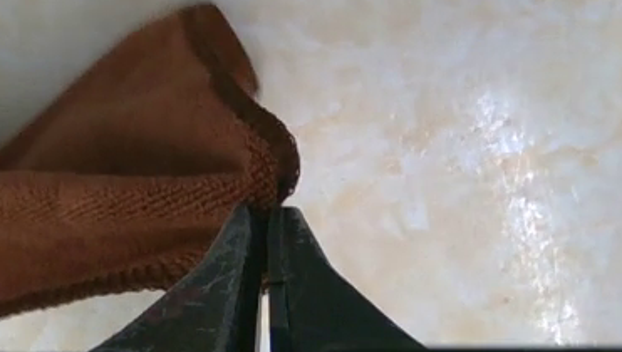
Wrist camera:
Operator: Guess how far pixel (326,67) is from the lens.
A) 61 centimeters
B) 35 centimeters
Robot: B
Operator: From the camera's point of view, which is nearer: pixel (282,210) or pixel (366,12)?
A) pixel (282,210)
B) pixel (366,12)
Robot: A
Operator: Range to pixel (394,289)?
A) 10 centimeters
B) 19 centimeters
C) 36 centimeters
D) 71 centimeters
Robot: C
